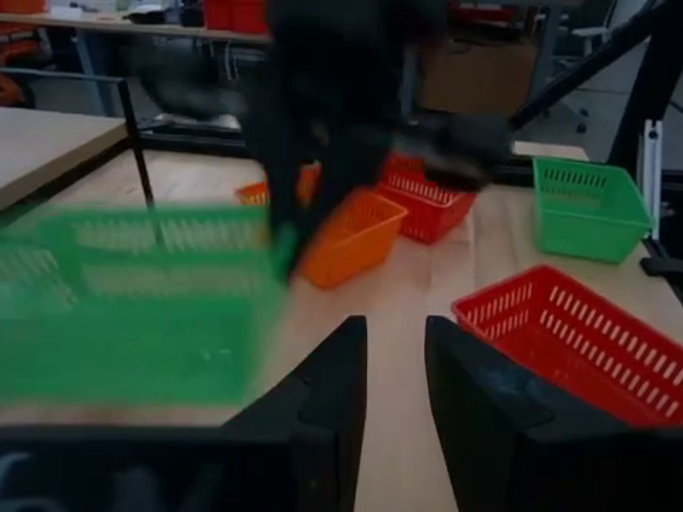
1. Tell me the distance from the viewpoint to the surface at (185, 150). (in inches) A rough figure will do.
30
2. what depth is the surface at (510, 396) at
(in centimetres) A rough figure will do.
7
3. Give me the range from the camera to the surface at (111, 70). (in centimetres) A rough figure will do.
386
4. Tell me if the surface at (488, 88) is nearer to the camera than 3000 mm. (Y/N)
Y.
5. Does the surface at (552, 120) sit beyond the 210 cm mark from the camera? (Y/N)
Y.
